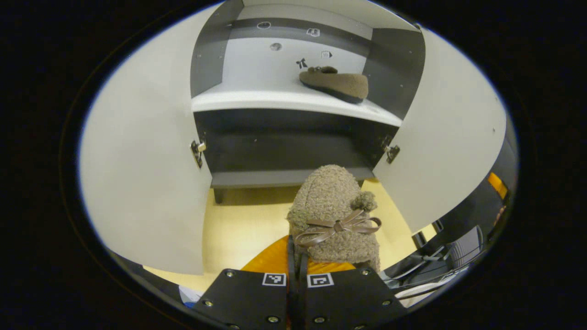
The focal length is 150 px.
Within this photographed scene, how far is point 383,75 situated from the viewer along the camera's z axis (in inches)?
13.05

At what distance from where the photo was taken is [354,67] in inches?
12.18

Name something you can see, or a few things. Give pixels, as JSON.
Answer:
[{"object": "grey shoe cabinet", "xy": [293, 98]}, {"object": "matching brown slipper", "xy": [335, 83]}, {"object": "brown ribbon bow", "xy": [338, 227]}]

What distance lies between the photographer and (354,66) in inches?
12.12

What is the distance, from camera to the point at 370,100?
1.360ft

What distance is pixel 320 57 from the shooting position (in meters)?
0.282

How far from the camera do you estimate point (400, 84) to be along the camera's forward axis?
320 millimetres
